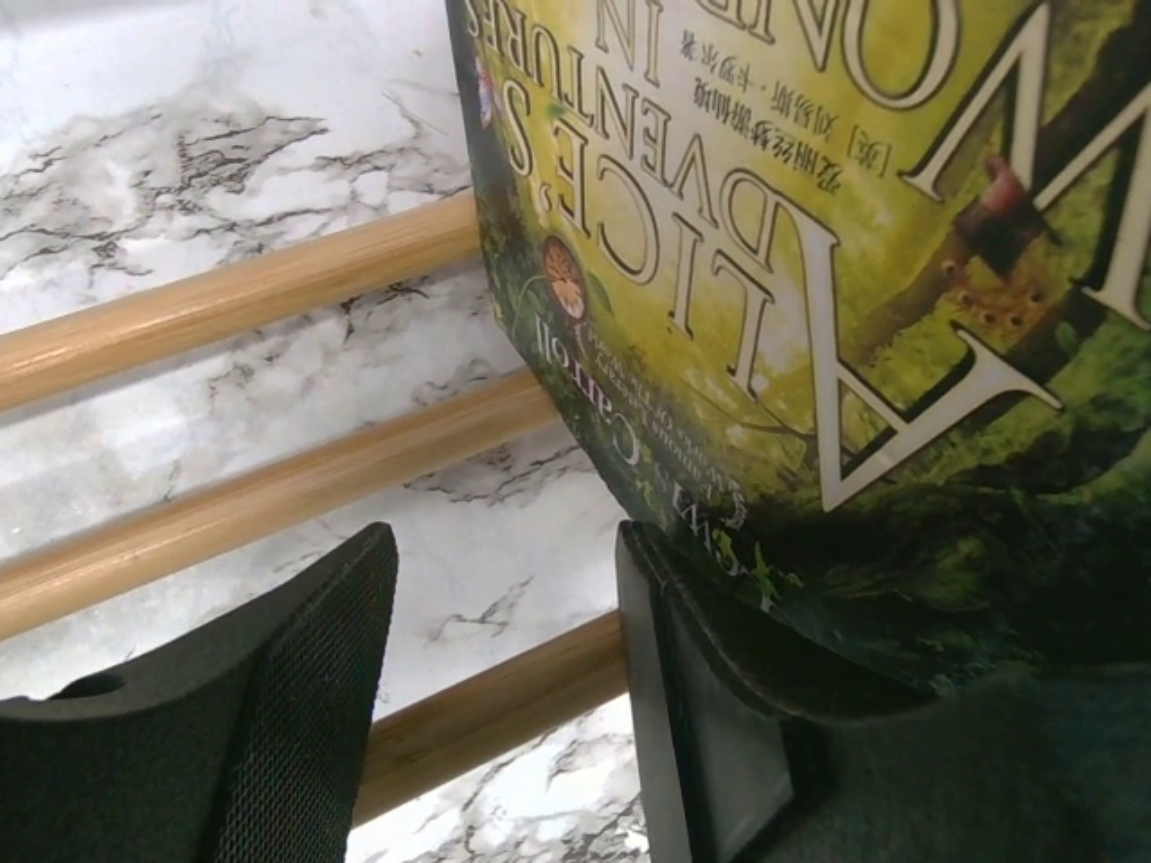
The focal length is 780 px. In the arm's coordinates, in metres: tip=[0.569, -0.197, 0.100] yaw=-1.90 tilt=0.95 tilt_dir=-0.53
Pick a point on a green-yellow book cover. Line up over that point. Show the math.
Green-yellow book cover: pixel (892, 229)
Spot straight below the gripper: (439, 517)
Offset right in the image ≈ 0.015 m
Offset up in the image ≈ 0.034 m
Image right, in the arm's axes = (cos(yaw), sin(yaw)) = (cos(-1.90), sin(-1.90)) = (-0.323, -0.946)
Image up, in the arm's axes = (-sin(yaw), cos(yaw)) = (0.946, -0.323)
Move = offset right · image right + offset up · image up = 0.015 · (-0.323, -0.946) + 0.034 · (0.946, -0.323) = (0.027, -0.025) m
Target = tip + move = (0.569, -0.197) + (0.027, -0.025) = (0.596, -0.222) m
Length of the move = √(0.027² + (-0.025)²) = 0.037 m
Already lined up (within 0.02 m)? 0.037 ≥ 0.02, so no
